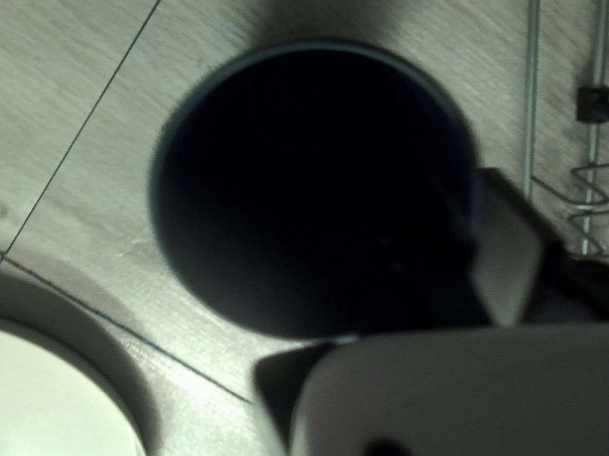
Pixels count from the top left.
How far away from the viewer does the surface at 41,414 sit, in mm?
Depth: 354 mm.
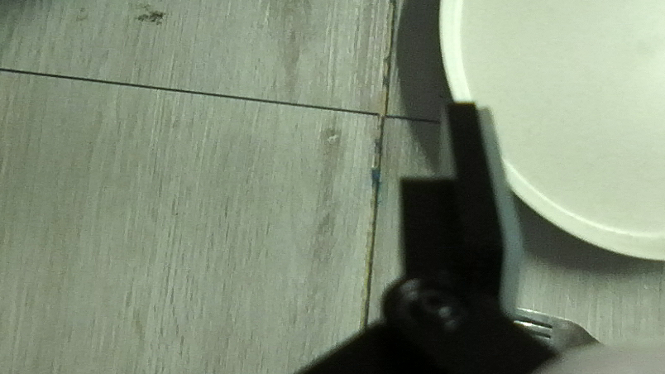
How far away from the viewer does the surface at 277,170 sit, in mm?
Depth: 485 mm.
